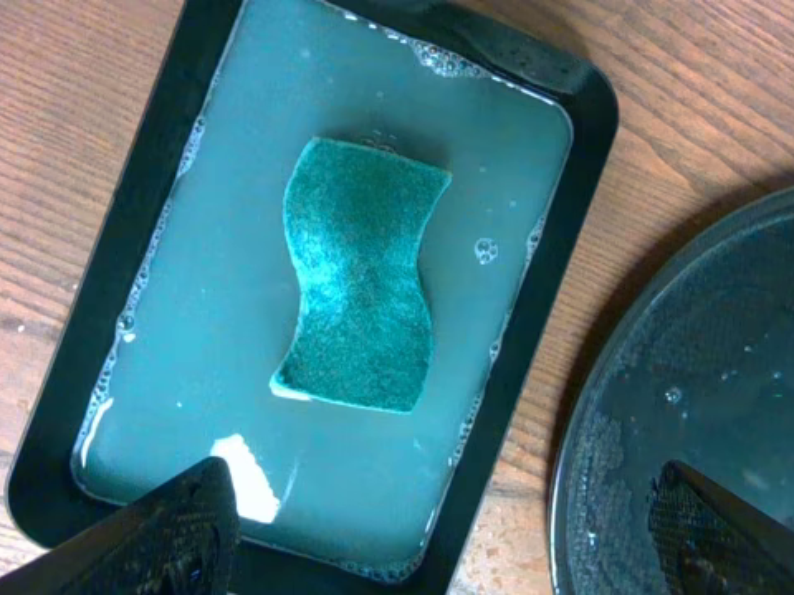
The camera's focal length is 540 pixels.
fingertips to the green tray near (x=551, y=280) along approach axis: 16.6 cm
the green tray near (x=551, y=280) left-right relation to gripper: right
